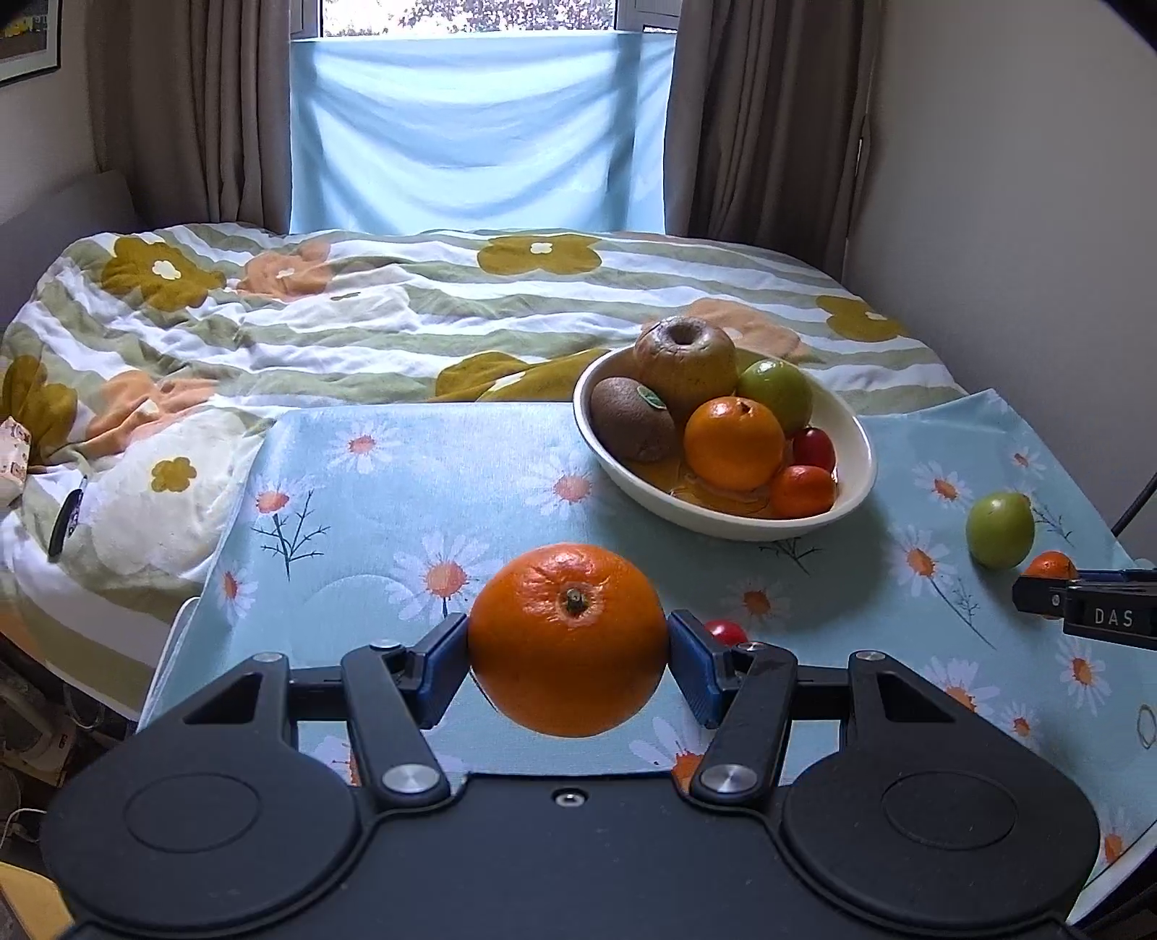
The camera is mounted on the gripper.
Which should a helper touch first if told to work through the objects from left to right in this photo, the green apple seen at column 1002, row 526 or the kiwi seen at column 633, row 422? Format: JSON

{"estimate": "the kiwi"}

To shove the daisy-print pale blue cloth seen at column 371, row 523 toward the middle of the image, which side of it do you press on, right or left? Format: JSON

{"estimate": "left"}

Which way could the wrinkled brown apple seen at column 685, row 357 slide in the image and risk hitting the green apple seen at column 1002, row 526, right or left? Format: JSON

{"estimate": "right"}

Is it true that the part of the daisy-print pale blue cloth seen at column 371, row 523 is anywhere but the right half of the image? Format: JSON

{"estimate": "yes"}

